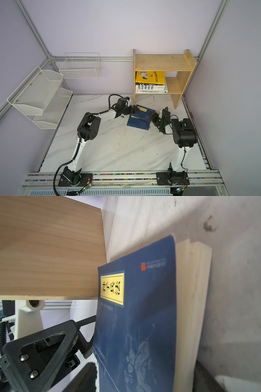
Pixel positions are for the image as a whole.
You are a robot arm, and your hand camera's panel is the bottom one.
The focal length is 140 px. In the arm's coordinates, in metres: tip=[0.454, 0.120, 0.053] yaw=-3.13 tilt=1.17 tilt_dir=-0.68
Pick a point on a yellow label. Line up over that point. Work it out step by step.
Yellow label: at (112, 288)
Where the gripper would land: (150, 366)
Offset right in the image ≈ -0.078 m
Offset up in the image ≈ 0.061 m
Image right, in the arm's axes = (cos(yaw), sin(yaw)) = (cos(-3.13), sin(-3.13)) = (-1.000, -0.012)
Image up, in the arm's axes = (-sin(yaw), cos(yaw)) = (0.012, -1.000)
Move = offset right × image right + offset up × image up = -0.078 × (-1.000, -0.012) + 0.061 × (0.012, -1.000) = (0.079, -0.060) m
Target = tip + move = (0.454, 0.120) + (0.079, -0.060) = (0.533, 0.060) m
Distance to move = √(0.079² + (-0.060)²) = 0.099 m
Lined up before moving (within 0.02 m)? 0.099 ≥ 0.02, so no
